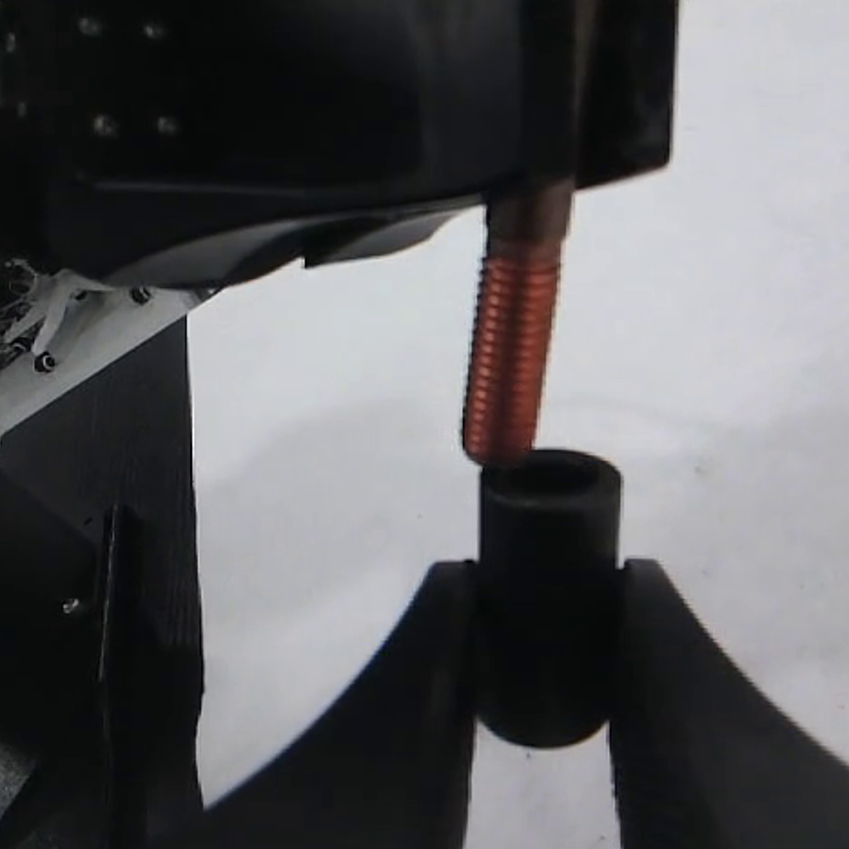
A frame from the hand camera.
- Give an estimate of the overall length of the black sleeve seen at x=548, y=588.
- I'd say 3.6 cm.
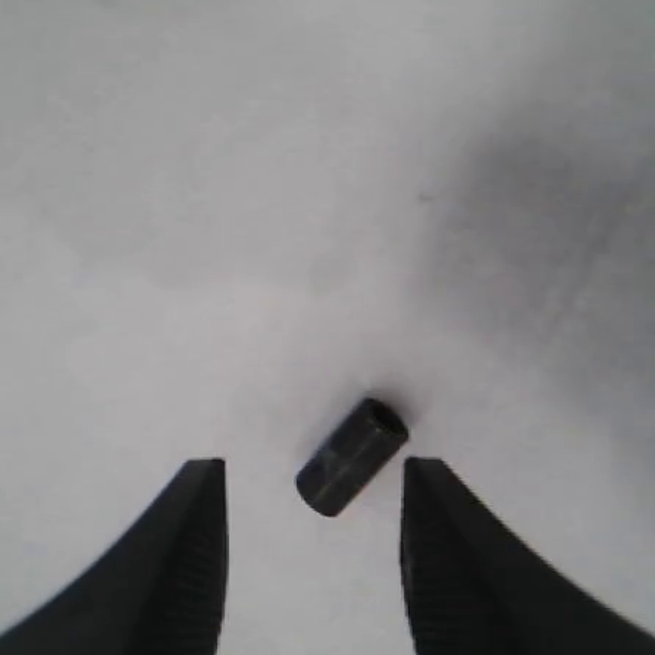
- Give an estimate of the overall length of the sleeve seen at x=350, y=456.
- I'd say 3.9 cm.
